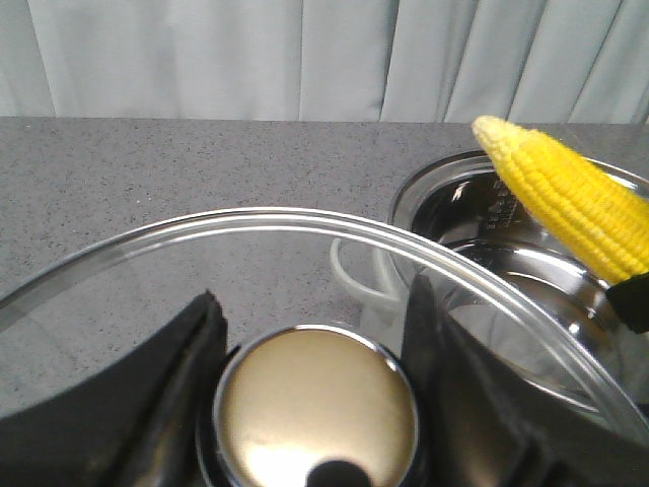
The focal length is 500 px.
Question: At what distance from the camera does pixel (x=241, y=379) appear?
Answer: It's roughly 3.9 inches from the lens.

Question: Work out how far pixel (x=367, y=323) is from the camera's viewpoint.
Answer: That's 15.1 inches.

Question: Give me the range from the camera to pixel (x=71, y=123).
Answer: Looks like 26.0 inches.

